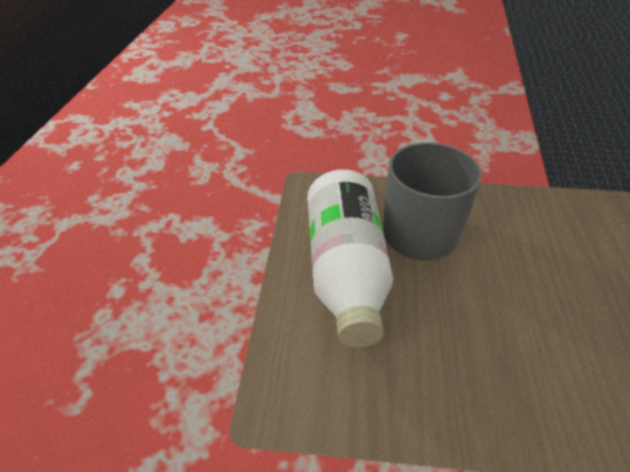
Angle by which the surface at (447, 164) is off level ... 89 deg
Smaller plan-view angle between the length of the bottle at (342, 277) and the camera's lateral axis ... 87 deg
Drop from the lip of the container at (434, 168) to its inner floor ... 7 centimeters
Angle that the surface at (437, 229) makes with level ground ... 88 deg
